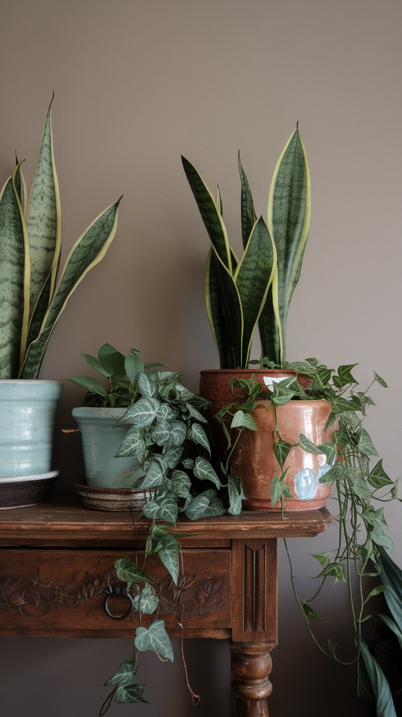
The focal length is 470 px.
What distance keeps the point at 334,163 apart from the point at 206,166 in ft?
0.89

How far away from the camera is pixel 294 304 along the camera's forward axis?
0.99 m

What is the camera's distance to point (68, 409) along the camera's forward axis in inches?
38.0

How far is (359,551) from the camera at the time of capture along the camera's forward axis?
2.62 ft

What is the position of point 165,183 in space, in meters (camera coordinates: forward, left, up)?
(1.01, 0.07, 0.37)

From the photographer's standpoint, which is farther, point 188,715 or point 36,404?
point 188,715

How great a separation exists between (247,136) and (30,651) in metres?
1.16

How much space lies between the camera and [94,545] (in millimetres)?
681

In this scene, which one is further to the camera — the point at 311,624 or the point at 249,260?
the point at 311,624

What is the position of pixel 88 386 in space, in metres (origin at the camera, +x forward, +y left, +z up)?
(0.73, 0.17, -0.04)

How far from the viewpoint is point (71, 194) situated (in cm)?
101

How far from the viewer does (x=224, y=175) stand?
100 centimetres

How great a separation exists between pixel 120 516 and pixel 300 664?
0.56 m

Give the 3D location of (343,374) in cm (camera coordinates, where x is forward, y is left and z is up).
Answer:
(72, -22, -2)

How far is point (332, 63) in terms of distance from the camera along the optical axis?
1.01 meters

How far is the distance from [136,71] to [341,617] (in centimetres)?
121

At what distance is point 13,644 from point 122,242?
857mm

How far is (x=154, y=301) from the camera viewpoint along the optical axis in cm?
99

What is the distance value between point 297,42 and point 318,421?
83cm

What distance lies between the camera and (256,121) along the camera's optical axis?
1009 millimetres
